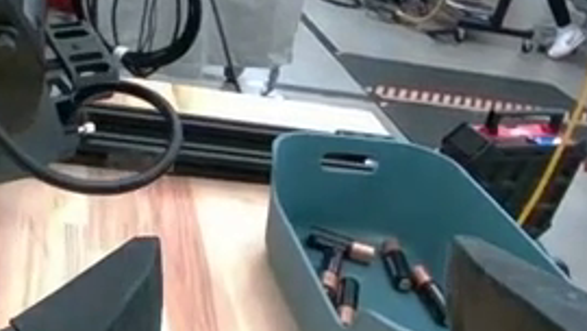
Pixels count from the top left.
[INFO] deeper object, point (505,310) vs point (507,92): point (507,92)
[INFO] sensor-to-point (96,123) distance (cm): 56.1
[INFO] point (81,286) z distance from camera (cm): 8.4
